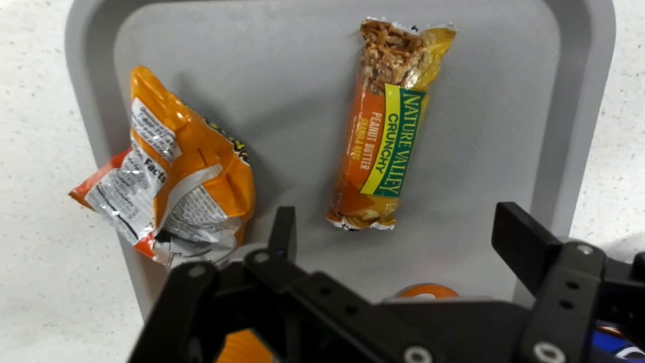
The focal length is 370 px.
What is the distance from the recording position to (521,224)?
13.7cm

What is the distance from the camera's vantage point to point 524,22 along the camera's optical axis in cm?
20.7

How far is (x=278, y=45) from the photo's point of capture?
0.722ft

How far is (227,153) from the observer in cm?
21.3

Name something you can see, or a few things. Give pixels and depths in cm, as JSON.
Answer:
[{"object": "orange snack bag", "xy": [211, 172], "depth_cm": 20.7}, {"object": "Nature Valley granola bar", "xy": [386, 136], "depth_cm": 20.4}]

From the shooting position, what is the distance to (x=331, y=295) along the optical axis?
3.58 inches

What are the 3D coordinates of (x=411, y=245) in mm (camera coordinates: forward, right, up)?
(267, 62, -46)

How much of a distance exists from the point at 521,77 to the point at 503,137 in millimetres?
37

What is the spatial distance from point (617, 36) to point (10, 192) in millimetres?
407

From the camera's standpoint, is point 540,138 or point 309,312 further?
point 540,138

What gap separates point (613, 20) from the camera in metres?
0.198

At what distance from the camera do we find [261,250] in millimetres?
118

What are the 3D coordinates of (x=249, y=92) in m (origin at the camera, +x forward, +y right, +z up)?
(0.231, -0.048, 0.056)

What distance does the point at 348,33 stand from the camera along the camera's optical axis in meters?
0.215

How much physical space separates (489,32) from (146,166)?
20.1 cm

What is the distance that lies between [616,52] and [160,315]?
0.854ft

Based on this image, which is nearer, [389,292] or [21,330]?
[389,292]

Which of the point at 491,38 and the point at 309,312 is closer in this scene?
the point at 309,312
